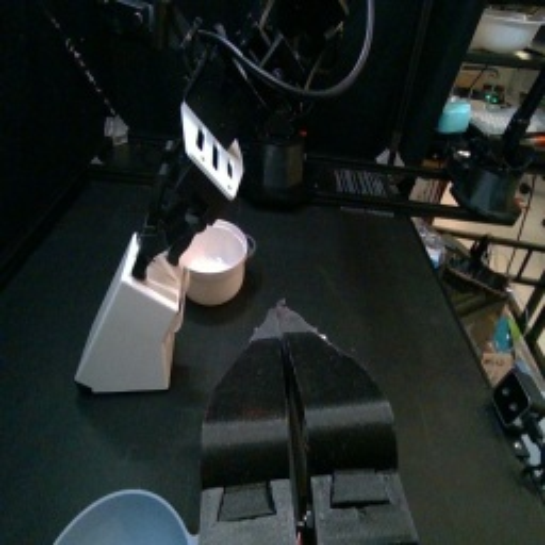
The camera depth at the spot at pixel 56,292 is 48.5 cm.
Between the spot at pixel 431,150 and the spot at pixel 154,282, the one that lies farther from the camera is the spot at pixel 431,150.
From the camera's viewpoint, the farther of the spot at pixel 380,58 and the spot at pixel 258,286 is the spot at pixel 380,58.
Measured point to point, the spot at pixel 431,150 and the spot at pixel 154,282 are 82.0 cm apart.
